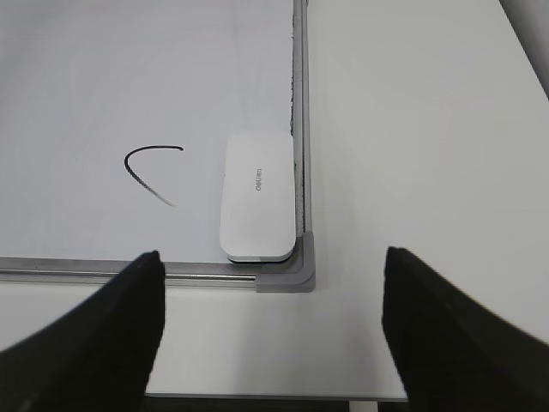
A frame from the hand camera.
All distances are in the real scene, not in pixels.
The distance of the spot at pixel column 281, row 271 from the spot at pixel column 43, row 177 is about 24.9 cm.
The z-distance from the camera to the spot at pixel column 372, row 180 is 40.4 cm.
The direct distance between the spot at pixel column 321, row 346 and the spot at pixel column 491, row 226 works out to 18.6 cm.
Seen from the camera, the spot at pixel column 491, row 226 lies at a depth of 37.4 cm.
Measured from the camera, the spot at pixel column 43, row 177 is 40.6 cm away.
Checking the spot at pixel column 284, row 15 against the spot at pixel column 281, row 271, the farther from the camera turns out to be the spot at pixel column 284, row 15.
